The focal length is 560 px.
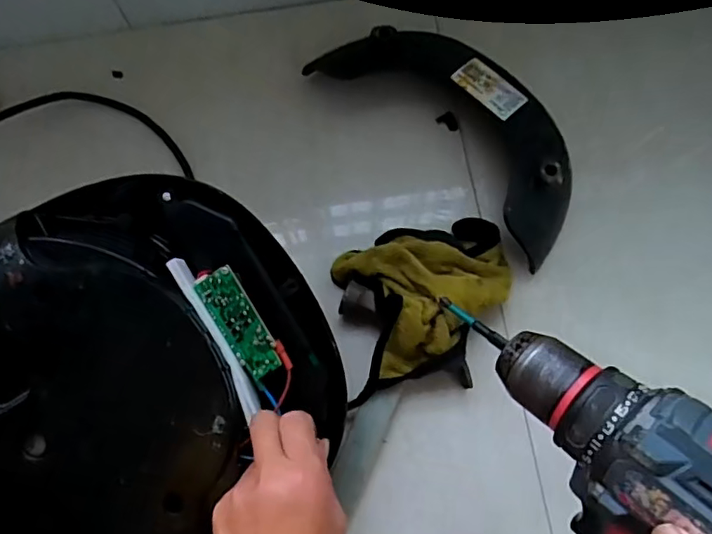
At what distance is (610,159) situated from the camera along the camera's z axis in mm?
527

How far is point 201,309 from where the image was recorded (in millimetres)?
372

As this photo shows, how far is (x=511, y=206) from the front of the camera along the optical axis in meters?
0.47

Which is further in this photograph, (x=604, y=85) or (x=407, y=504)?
(x=604, y=85)

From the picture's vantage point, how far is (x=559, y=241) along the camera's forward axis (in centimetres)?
51.1

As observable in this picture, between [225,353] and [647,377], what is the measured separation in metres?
0.36

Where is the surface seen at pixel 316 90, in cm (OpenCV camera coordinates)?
(-3.9, -17.3, 54.7)

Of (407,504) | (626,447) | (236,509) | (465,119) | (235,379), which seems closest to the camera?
(626,447)

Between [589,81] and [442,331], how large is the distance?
0.29m

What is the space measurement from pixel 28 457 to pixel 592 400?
33.4 centimetres

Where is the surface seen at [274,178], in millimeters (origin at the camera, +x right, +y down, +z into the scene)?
(-78, -85, 535)

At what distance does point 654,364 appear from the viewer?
0.49m

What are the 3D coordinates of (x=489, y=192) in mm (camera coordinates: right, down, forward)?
(125, -69, 519)

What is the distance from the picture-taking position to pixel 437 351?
0.44 meters

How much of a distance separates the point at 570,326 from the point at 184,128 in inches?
16.00

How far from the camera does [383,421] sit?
455 mm

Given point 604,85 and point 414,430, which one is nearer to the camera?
point 414,430

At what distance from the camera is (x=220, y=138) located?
0.54m

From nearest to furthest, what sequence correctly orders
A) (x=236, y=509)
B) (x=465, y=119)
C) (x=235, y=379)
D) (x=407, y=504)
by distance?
(x=236, y=509) < (x=235, y=379) < (x=407, y=504) < (x=465, y=119)

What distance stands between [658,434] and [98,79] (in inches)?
22.36

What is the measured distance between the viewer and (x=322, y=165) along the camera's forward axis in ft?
1.78

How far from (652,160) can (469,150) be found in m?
0.17

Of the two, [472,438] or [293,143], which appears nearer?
[472,438]
